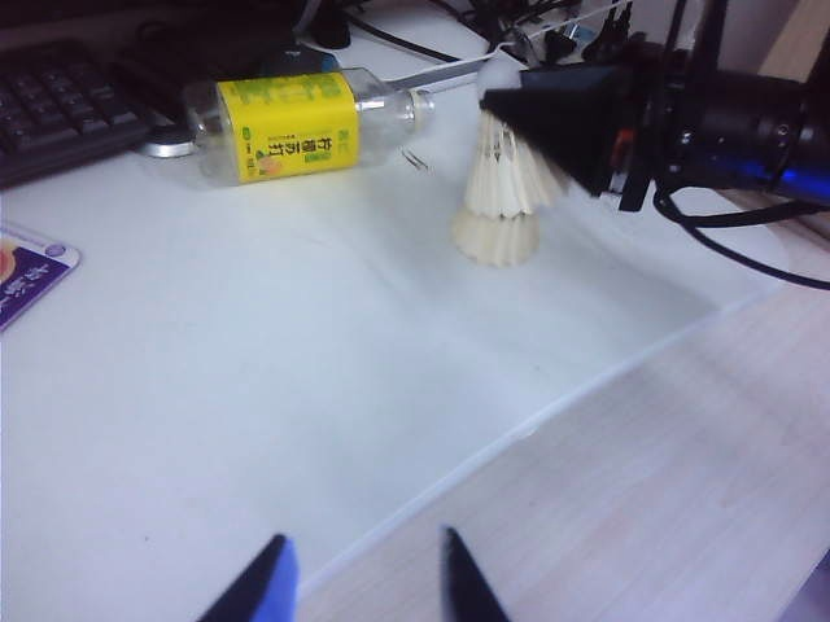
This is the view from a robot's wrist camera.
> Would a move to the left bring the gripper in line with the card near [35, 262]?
yes
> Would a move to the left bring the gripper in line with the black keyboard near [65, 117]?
yes
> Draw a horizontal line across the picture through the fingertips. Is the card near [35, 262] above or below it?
The card near [35, 262] appears above the fingertips in the picture.
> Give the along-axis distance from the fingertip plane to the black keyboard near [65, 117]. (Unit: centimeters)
It's 33.2 centimeters.
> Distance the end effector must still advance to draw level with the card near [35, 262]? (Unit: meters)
0.241 meters forward.
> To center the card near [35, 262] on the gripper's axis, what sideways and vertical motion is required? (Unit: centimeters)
The gripper should go 21.5 centimeters left and 5.8 centimeters down.
